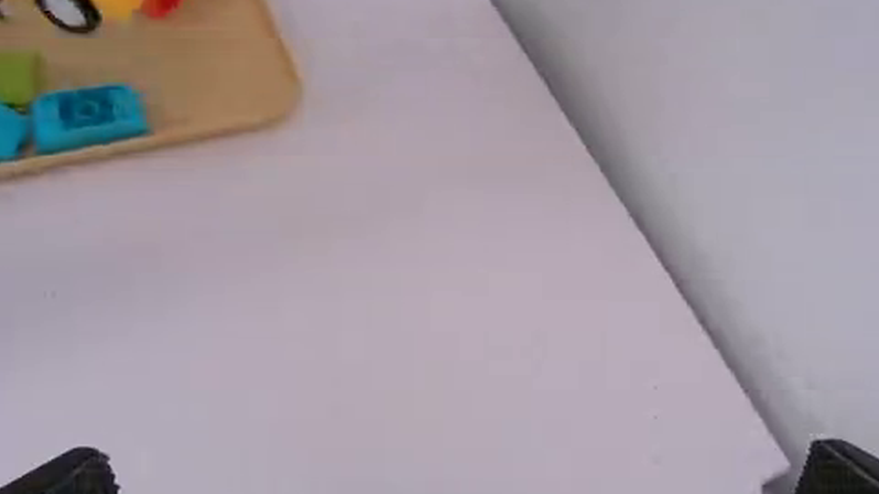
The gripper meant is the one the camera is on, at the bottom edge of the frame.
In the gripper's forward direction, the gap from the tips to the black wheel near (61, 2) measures 24.9 centimeters.
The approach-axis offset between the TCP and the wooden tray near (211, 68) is 40.3 centimeters.
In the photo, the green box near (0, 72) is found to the left of the gripper.
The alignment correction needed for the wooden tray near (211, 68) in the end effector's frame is 16.6 centimeters left and 4.3 centimeters down.
